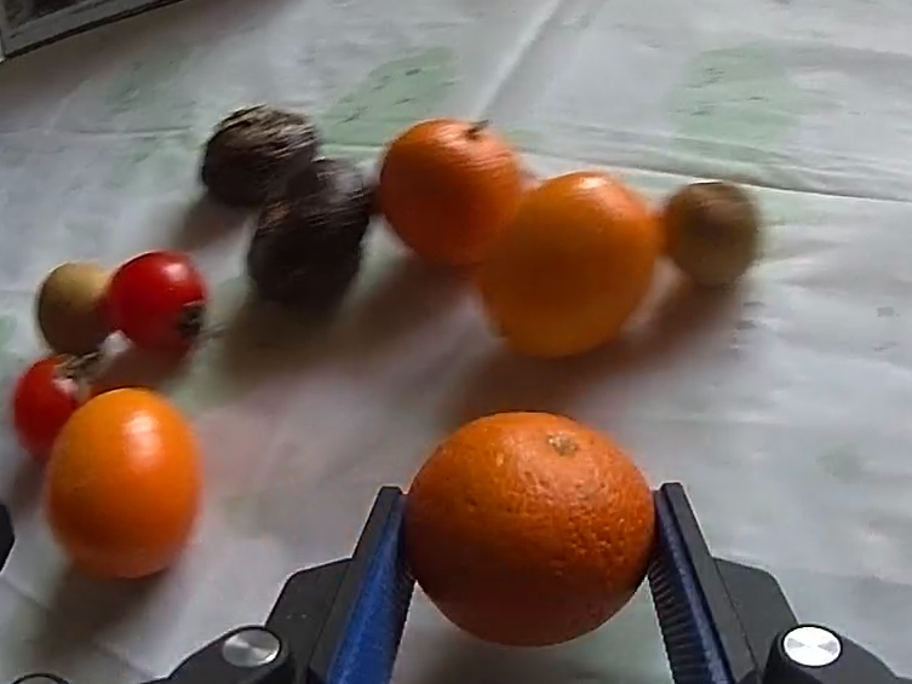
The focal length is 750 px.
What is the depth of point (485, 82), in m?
0.26
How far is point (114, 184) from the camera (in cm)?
25.5
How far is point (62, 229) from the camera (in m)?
0.24
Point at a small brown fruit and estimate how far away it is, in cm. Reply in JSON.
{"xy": [709, 219], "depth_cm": 16.7}
